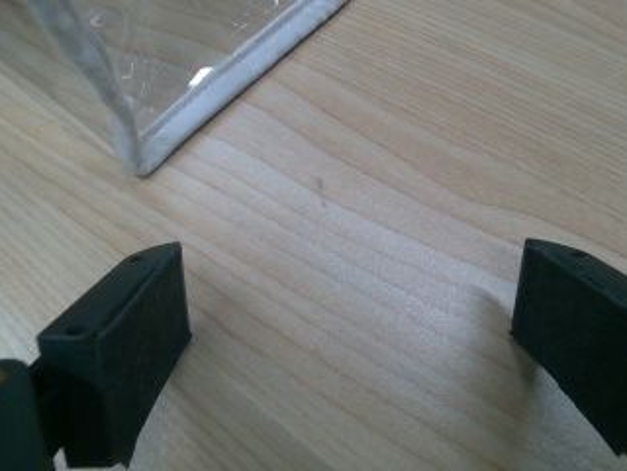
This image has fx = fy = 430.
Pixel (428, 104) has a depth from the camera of 14 cm.
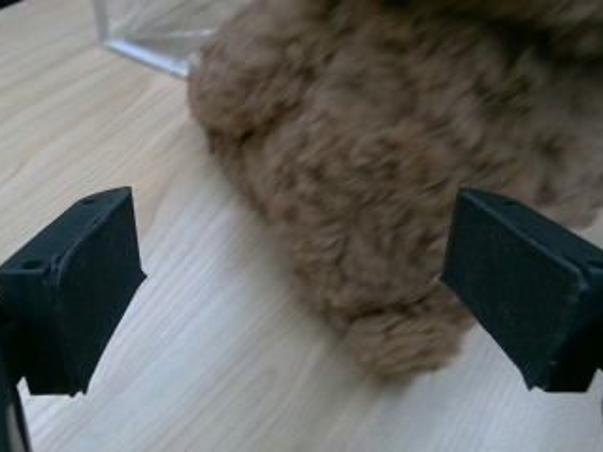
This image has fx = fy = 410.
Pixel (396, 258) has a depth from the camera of 17 cm.
